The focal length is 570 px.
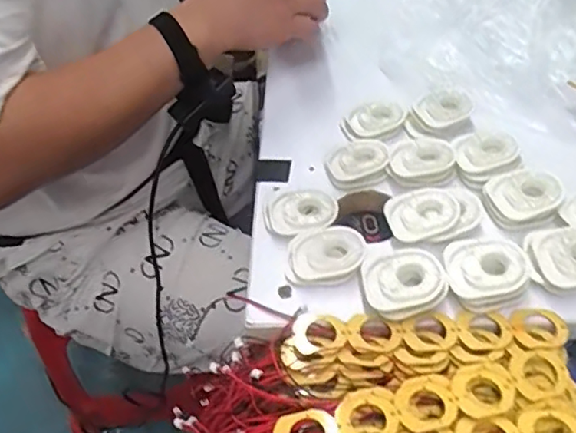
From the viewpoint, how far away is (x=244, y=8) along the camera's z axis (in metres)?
0.59

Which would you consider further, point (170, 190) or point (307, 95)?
point (170, 190)

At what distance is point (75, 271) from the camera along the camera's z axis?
2.308 feet

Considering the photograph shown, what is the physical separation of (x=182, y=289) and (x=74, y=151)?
0.23m

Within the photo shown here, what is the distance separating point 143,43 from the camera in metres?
0.50

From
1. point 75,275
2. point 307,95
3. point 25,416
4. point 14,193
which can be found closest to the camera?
point 14,193

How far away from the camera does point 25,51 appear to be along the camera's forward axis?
501 mm

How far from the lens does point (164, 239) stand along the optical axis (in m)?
0.71

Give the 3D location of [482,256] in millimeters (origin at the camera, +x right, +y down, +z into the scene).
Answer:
(145, 30, 424)

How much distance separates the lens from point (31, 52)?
1.678 ft

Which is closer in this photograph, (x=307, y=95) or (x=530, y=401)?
(x=530, y=401)

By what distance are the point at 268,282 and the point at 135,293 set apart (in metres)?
0.30

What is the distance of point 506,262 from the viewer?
0.41 m

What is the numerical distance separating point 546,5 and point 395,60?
158mm

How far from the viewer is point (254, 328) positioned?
427 millimetres

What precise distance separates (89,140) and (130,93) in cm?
5.9

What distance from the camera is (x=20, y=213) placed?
0.66 meters

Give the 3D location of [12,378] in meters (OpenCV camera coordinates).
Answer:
(-0.609, 0.359, 1.271)

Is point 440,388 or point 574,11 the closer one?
point 440,388

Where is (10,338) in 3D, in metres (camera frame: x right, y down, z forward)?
(-0.635, 0.278, 1.312)

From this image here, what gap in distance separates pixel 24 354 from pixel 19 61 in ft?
3.17

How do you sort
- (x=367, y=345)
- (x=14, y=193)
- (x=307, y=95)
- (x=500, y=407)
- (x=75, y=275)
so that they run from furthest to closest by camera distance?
(x=75, y=275)
(x=307, y=95)
(x=14, y=193)
(x=367, y=345)
(x=500, y=407)

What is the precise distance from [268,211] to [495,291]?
0.636ft
